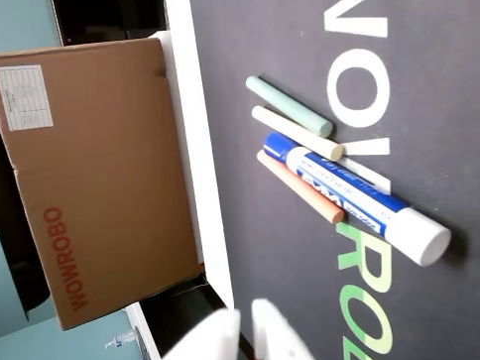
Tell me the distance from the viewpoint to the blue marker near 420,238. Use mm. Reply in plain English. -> The estimated depth of the blue marker near 420,238 from the camera is 137 millimetres.
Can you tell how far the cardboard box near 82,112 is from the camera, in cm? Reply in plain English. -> Measured from the camera, the cardboard box near 82,112 is 45.0 centimetres away.
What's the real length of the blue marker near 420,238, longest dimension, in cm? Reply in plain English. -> From one end to the other, the blue marker near 420,238 is roughly 11.5 centimetres.
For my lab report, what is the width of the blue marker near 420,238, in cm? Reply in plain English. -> The width of the blue marker near 420,238 is 1.7 centimetres.
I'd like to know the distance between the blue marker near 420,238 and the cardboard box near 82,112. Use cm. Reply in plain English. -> In the real scene, the blue marker near 420,238 and the cardboard box near 82,112 are separated by 42.1 centimetres, point to point.
